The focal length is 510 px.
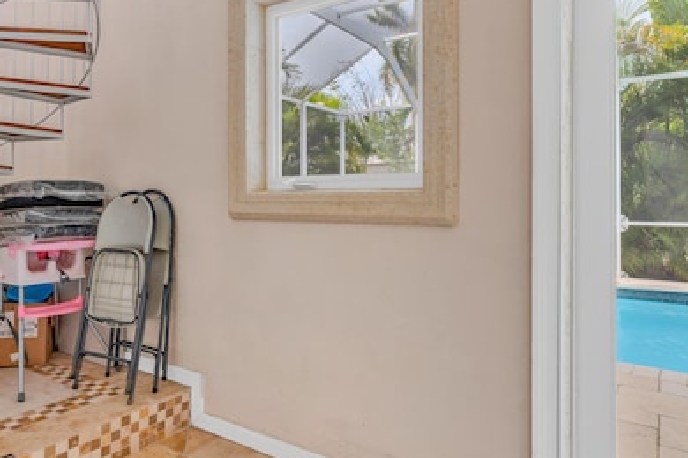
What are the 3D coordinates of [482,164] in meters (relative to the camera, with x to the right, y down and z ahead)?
(0.48, -0.23, 1.81)

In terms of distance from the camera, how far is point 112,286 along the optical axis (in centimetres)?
257

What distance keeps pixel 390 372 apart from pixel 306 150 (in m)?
1.08

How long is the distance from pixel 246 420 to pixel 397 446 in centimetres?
79

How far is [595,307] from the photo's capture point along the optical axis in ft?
6.00

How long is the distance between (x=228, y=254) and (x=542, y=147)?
1505mm

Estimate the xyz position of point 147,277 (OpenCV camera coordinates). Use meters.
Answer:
(-0.97, 0.24, 2.50)

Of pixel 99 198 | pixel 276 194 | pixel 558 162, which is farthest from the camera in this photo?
pixel 99 198

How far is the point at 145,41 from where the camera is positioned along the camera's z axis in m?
2.80

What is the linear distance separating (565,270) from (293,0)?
1.66m

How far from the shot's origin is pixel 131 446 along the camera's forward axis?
2333 mm

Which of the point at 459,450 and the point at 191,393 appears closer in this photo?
the point at 459,450

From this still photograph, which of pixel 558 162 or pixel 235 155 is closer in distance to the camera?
pixel 558 162

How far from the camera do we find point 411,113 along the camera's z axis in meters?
2.16

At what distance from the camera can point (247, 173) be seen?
7.82 feet

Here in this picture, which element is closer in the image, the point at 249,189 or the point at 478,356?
the point at 478,356

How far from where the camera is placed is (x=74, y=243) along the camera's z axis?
105 inches

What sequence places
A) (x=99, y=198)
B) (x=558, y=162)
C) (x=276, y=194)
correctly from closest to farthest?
(x=558, y=162)
(x=276, y=194)
(x=99, y=198)

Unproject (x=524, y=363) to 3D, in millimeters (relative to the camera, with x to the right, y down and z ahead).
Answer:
(592, 441, 1781)

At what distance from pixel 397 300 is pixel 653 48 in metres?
1.24

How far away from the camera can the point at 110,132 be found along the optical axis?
3.03 m

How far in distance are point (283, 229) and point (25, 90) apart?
56.1 inches

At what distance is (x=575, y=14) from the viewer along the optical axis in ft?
5.87
